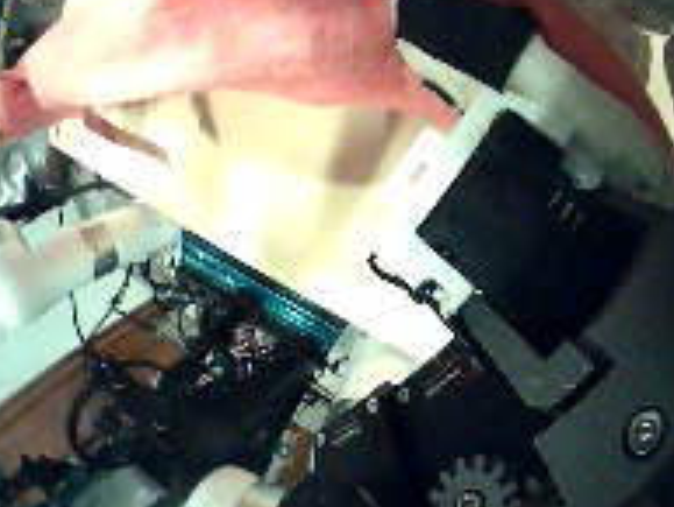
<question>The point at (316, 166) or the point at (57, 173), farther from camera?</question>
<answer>The point at (57, 173)</answer>
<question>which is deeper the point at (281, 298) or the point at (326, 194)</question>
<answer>The point at (281, 298)</answer>
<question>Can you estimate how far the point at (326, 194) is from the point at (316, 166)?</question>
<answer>3.1 cm</answer>
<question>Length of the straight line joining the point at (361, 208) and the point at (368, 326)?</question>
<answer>14.6 cm</answer>
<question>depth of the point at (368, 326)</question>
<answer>32.0 cm</answer>
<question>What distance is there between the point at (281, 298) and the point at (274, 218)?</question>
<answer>16.1 cm</answer>
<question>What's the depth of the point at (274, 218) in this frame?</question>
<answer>29.8 cm</answer>
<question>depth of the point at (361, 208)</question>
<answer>26.5 cm</answer>
